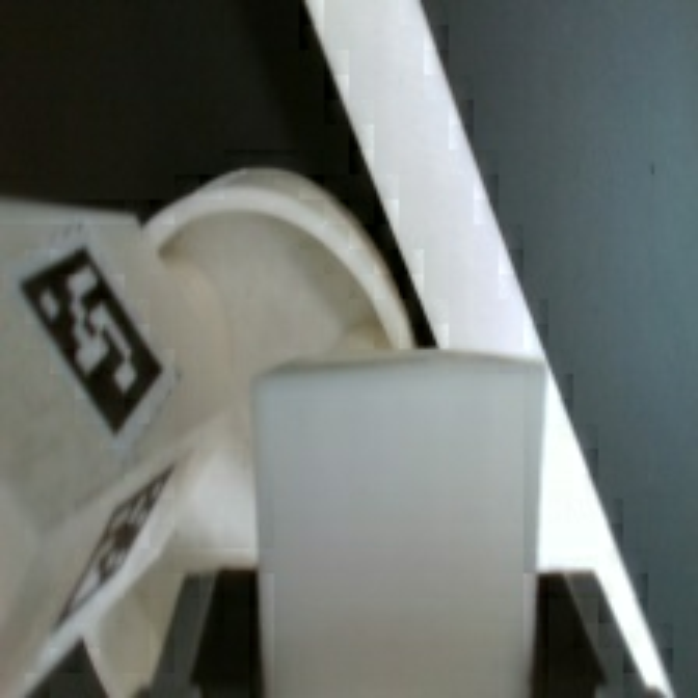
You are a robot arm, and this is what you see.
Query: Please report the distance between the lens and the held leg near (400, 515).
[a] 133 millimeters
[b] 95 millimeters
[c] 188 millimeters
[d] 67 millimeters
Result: [d] 67 millimeters
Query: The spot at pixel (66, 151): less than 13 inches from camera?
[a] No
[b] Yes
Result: [b] Yes
